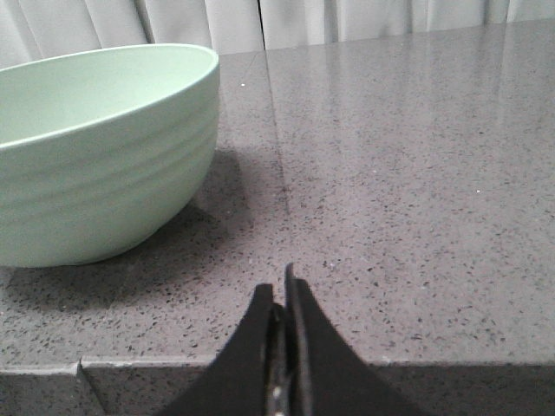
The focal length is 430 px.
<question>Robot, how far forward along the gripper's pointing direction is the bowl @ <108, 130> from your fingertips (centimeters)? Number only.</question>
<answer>8.0</answer>
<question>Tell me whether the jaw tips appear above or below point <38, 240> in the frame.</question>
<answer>below</answer>
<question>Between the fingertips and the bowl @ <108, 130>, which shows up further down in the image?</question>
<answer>the fingertips</answer>
